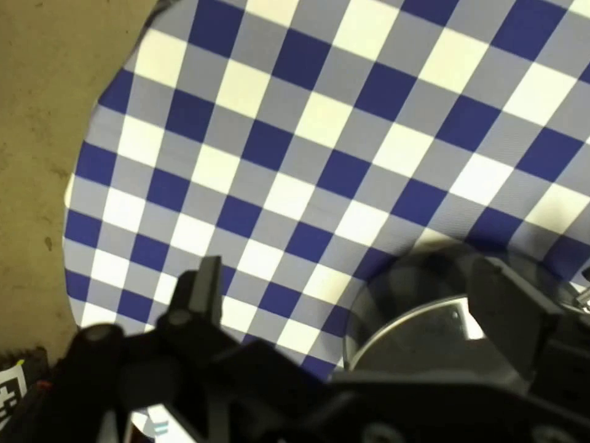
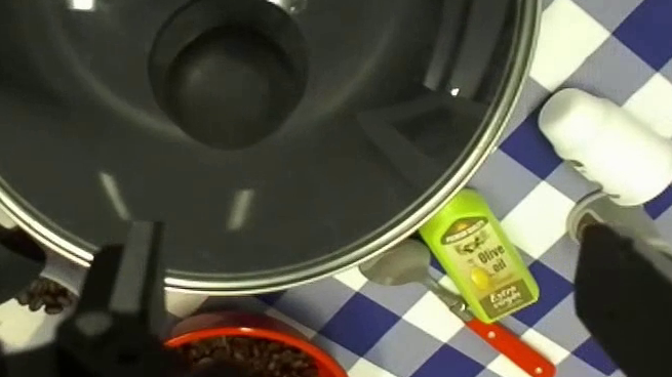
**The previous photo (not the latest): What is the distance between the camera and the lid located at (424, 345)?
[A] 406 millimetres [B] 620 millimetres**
[A]

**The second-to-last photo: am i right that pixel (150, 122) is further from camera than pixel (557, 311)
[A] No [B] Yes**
[B]

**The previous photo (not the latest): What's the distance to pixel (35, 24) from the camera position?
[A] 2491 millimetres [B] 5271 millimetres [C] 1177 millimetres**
[C]

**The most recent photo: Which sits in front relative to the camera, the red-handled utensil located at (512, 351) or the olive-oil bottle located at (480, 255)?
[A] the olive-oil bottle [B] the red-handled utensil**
[A]

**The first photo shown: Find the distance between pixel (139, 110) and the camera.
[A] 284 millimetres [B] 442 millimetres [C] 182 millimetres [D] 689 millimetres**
[B]

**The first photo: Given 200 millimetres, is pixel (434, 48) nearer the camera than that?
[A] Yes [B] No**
[B]

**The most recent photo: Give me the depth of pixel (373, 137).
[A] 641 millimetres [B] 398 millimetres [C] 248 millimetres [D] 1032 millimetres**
[B]

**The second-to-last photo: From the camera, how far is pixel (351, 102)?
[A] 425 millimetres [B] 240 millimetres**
[A]

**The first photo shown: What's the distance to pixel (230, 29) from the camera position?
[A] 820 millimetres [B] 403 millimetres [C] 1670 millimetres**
[B]

